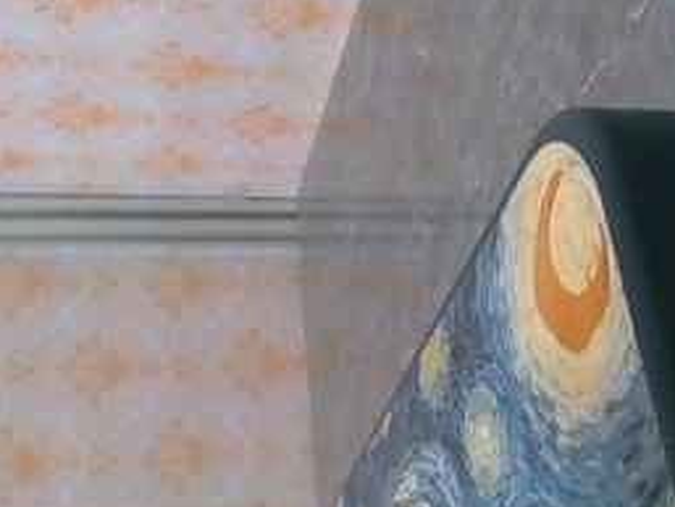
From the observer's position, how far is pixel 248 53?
65.9 cm

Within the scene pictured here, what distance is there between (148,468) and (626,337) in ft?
2.47

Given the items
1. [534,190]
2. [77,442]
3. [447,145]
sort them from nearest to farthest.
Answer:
[534,190]
[447,145]
[77,442]

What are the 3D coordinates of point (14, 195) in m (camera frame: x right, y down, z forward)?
(-0.248, -0.045, 0.835)

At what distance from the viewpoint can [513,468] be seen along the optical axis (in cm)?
12.2

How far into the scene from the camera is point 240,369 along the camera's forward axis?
847mm

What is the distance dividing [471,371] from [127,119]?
0.63m

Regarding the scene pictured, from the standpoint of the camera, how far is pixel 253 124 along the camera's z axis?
0.75 meters

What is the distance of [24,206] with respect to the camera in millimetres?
837

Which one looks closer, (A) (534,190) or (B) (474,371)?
(A) (534,190)

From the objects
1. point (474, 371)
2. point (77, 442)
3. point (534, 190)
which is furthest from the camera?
point (77, 442)

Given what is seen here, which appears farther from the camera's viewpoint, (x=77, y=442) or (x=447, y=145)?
(x=77, y=442)

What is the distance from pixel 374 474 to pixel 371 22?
0.40 m

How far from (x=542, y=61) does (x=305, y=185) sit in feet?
1.55

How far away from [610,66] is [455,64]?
143 millimetres

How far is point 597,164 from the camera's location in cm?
9.7

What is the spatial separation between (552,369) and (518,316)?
11 mm

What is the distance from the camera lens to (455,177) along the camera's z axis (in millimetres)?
406

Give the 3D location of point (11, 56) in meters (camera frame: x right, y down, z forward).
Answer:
(-0.196, -0.120, 0.656)

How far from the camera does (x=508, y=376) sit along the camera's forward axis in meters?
0.12

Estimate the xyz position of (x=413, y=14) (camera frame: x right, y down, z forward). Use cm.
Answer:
(3.5, -10.8, 46.6)

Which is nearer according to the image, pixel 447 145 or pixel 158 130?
pixel 447 145

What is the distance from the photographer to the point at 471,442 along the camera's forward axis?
137mm
